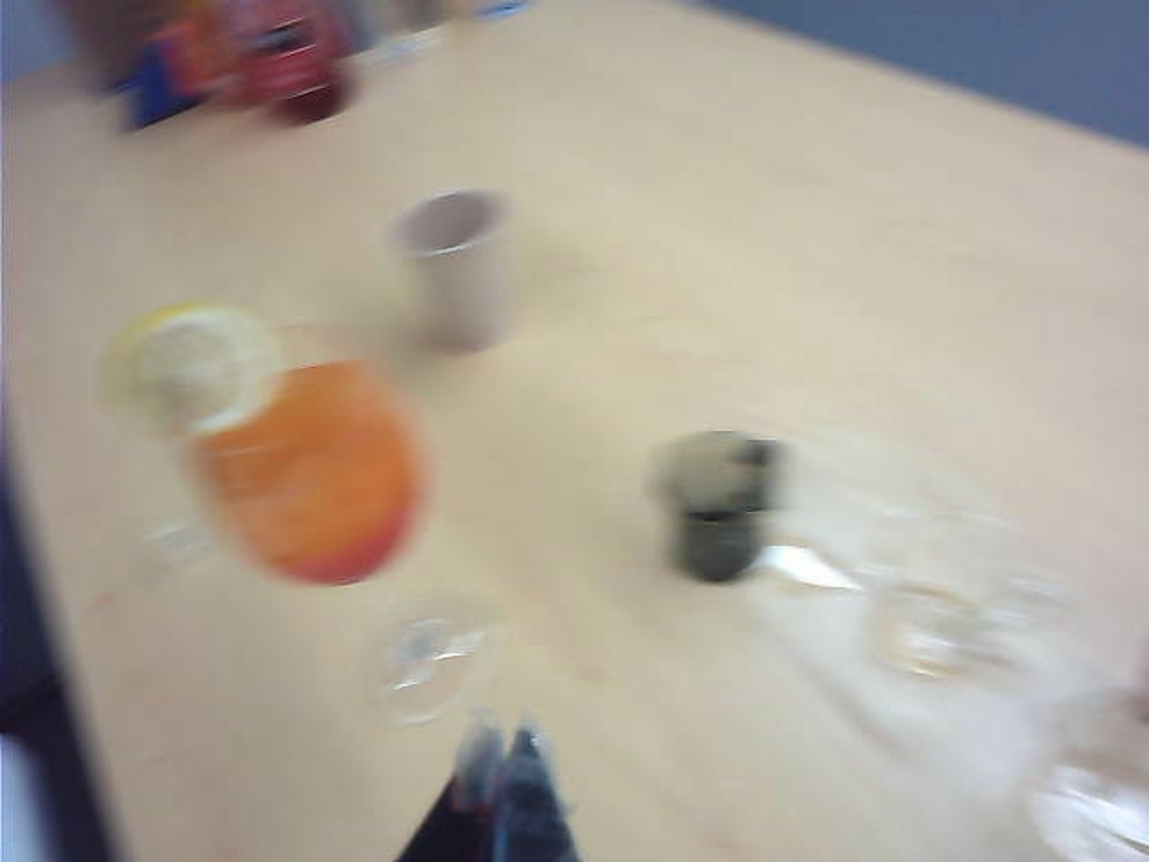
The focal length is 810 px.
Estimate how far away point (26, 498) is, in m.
0.566
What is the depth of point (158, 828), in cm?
39.1
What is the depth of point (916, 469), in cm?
46.2
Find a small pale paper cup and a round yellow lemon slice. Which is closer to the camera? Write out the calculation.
Small pale paper cup: at (453, 264), depth ≈ 53.0 cm
Round yellow lemon slice: at (189, 367), depth ≈ 29.9 cm
Comparison: 29.9 < 53.0
Answer: round yellow lemon slice
